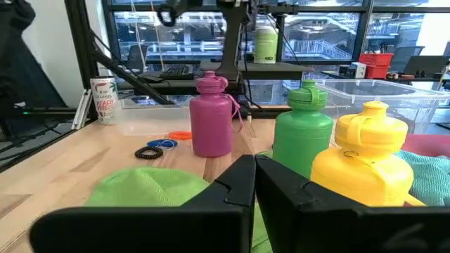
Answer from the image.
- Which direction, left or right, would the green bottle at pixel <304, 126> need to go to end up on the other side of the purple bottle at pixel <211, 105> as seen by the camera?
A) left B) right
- A)
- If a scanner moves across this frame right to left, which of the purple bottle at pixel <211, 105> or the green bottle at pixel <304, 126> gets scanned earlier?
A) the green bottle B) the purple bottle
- A)
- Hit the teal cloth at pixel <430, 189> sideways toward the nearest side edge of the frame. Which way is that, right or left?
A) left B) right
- B)
